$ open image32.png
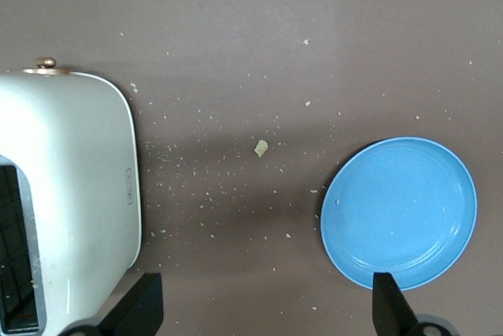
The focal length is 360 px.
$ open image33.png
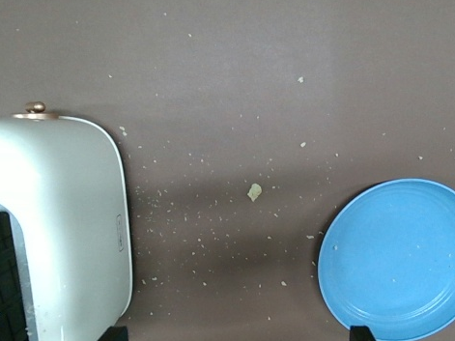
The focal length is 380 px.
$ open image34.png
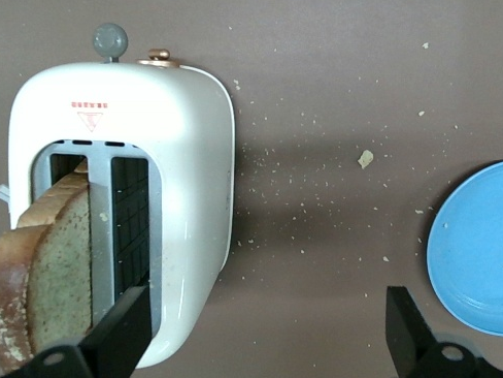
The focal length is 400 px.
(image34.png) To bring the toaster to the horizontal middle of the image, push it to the right.
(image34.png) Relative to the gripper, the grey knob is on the left.
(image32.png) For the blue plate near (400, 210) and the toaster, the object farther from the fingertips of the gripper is the blue plate.
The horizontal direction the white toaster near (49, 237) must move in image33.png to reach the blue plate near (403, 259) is right.
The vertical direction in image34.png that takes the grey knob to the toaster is down.
